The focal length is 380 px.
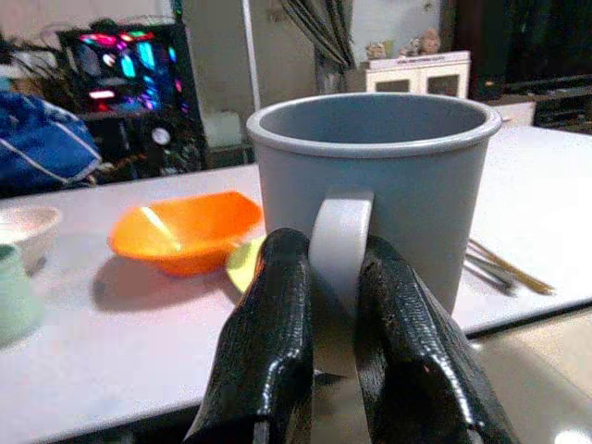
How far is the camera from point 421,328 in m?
0.06

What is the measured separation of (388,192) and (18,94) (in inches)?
41.01

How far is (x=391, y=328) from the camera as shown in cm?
6.1

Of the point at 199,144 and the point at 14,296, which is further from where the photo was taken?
the point at 199,144

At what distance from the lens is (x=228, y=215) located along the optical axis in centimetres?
49.2

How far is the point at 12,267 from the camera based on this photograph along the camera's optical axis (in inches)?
12.95

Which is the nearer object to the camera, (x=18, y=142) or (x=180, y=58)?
(x=18, y=142)

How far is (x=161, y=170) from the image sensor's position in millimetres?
1106

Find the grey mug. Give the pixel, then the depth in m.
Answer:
[388,175], 0.093 m

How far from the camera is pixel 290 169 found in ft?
0.34

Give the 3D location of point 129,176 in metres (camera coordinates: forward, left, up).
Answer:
(1.053, 0.473, 0.122)

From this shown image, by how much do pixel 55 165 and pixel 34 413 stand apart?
759 mm

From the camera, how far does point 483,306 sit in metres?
0.34

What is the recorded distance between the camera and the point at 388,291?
6.7 cm

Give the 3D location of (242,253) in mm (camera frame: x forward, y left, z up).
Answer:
(419, 61, -38)

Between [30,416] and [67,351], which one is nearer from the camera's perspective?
[30,416]

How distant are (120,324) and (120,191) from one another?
485 millimetres

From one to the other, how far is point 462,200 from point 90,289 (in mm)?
429
